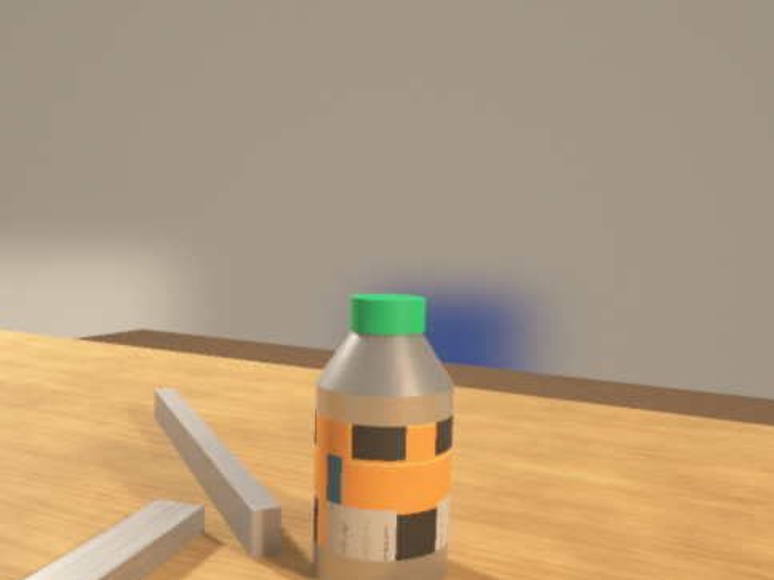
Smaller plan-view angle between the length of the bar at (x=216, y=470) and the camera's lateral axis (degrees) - 66 deg
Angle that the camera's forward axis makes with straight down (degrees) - 85 deg
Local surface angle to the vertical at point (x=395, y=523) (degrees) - 0 deg
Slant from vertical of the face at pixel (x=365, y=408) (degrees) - 0 deg
